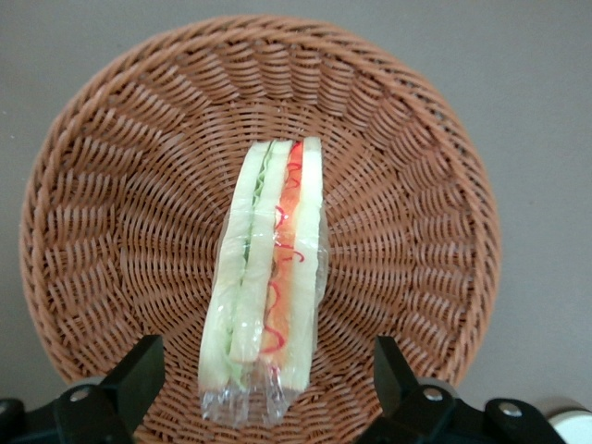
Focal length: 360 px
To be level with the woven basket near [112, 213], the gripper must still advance 4.0 inches.
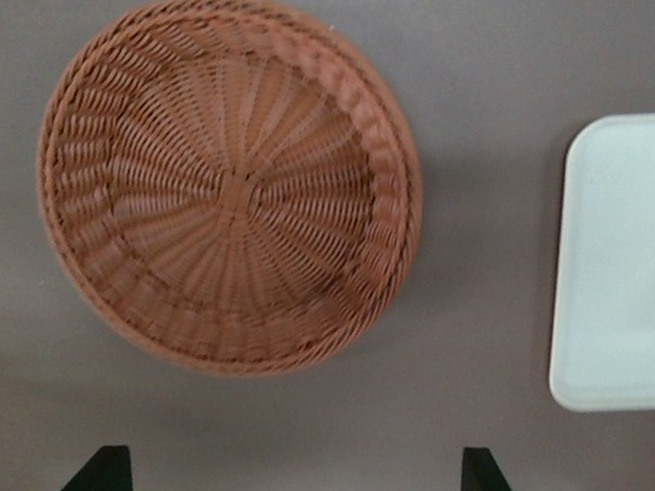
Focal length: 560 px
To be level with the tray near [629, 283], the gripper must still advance 12.9 inches.
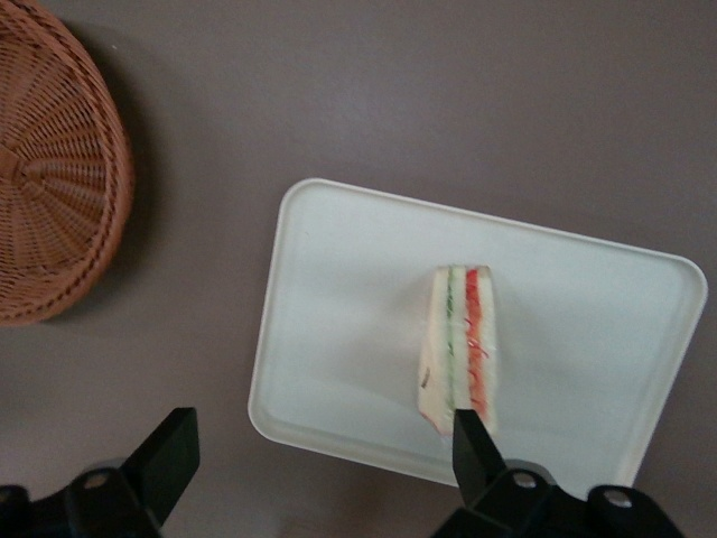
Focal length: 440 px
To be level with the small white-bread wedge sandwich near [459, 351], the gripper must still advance 8.3 inches.
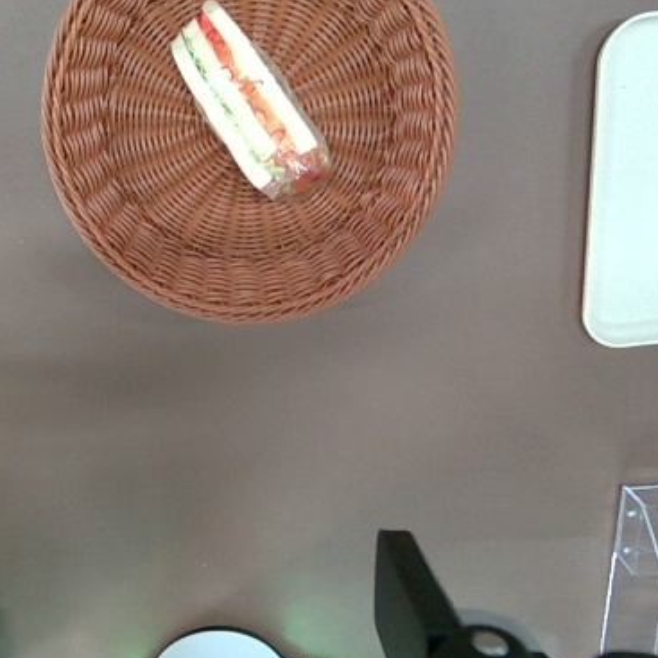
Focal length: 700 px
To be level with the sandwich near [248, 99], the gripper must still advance 12.2 inches.
